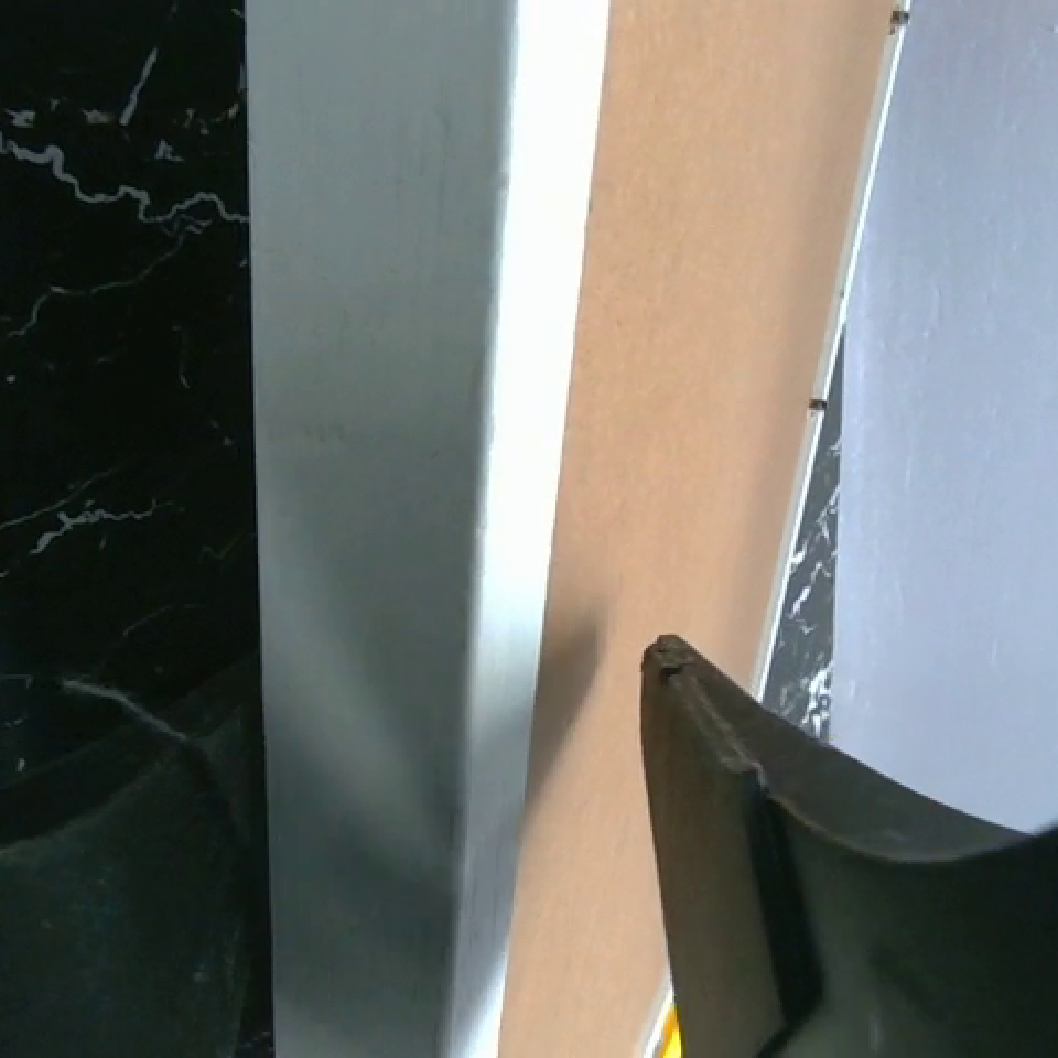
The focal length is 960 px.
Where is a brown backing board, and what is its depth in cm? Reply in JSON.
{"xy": [706, 236], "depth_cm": 16.7}
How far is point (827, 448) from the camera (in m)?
0.604
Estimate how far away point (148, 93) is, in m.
0.186
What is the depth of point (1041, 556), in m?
0.613
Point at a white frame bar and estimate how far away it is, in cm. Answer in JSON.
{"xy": [422, 98], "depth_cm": 7.2}
